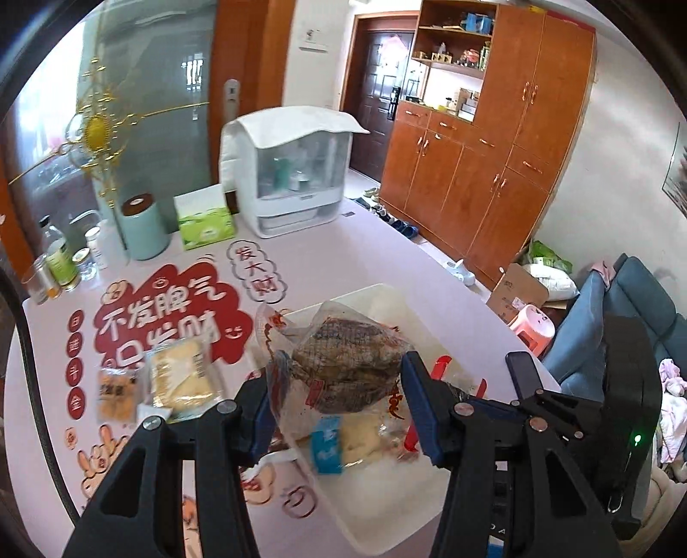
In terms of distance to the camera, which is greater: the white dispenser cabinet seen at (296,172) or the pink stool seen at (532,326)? The pink stool is farther.
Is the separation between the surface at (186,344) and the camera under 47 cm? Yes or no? yes
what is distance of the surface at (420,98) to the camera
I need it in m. It's about 1.849 m away.
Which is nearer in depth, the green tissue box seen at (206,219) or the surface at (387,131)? The green tissue box seen at (206,219) is nearer the lens.
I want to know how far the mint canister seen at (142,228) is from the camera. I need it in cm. Around 45.1 cm.
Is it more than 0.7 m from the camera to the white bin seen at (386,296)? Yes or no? no
